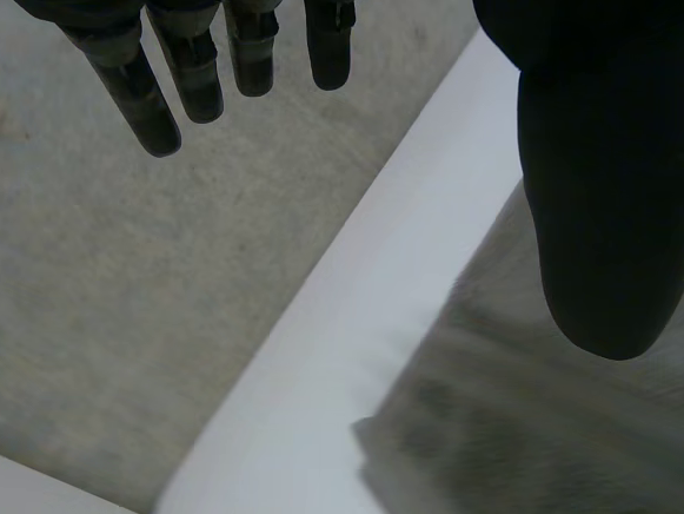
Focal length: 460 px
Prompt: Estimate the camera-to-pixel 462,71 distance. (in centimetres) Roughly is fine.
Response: 69 cm.

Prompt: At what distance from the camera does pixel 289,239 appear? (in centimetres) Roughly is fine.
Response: 65 cm.

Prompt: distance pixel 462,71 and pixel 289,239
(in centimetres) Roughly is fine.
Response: 36 cm.

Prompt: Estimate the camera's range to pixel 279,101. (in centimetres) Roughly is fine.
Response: 64 cm.

